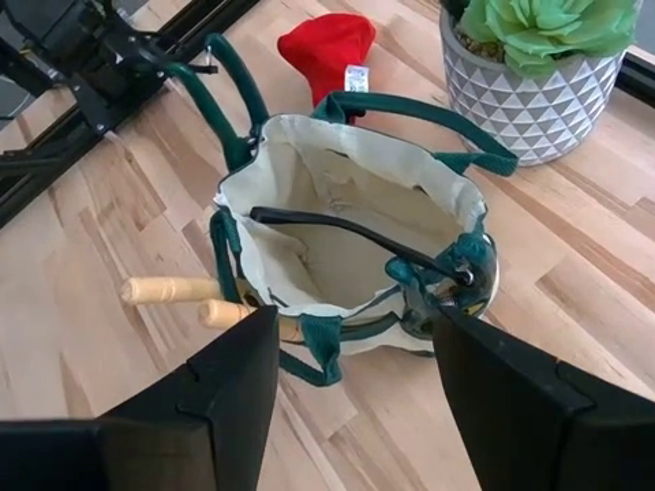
Query: If the small white tag @ (358,72) is dragged toward the wooden handle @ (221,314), which side of the small white tag @ (358,72) trails, right or left?
Result: right
Query: Measuring each object's horizontal distance from the right edge of the image, which is closer, the wooden handle or the red glove?
Result: the red glove
Query: With only the camera's flash as light, would the small white tag @ (358,72) receive more flash light than the wooden handle?
Result: no
